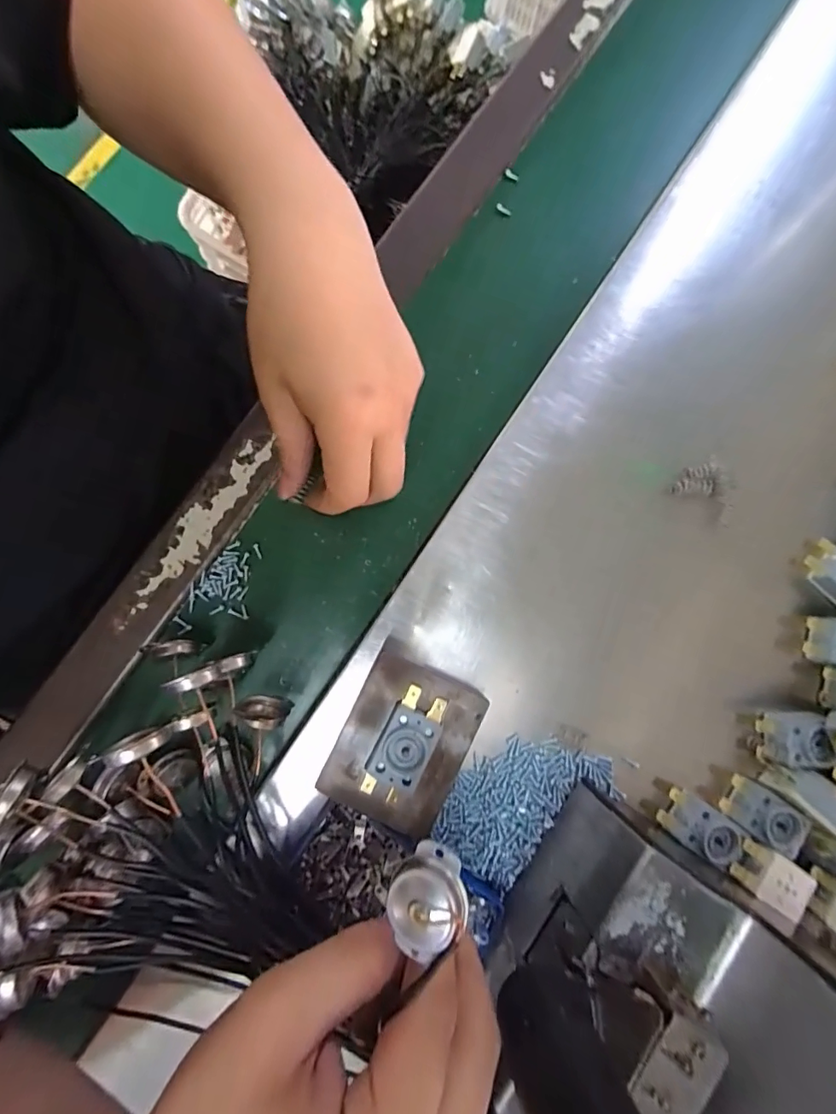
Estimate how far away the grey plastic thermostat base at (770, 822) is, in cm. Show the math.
Opposite edges: (727, 790), (804, 844)
Actual size ≈ 5.5 cm
Size in the image = √((804 − 727)² + (844 − 790)²) = 94 px
Focal length ≈ 480 px
Depth = focal length × actual size / size in the image = 480 × 5.5 / 94 = 28.1 cm
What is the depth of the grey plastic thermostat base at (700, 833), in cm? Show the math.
Opposite edges: (666, 805), (740, 856)
Actual size ≈ 5.1 cm
Size in the image = √((740 − 666)² + (856 − 805)²) = 90 px
Depth = focal length × actual size / size in the image = 480 × 5.1 / 90 = 27.2 cm
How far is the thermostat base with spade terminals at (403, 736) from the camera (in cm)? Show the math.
Opposite edges: (418, 686), (367, 795)
Actual size ≈ 6.1 cm
Size in the image = √((418 − 367)² + (795 − 686)²) = 120 px
Depth = focal length × actual size / size in the image = 480 × 6.1 / 120 = 24.4 cm
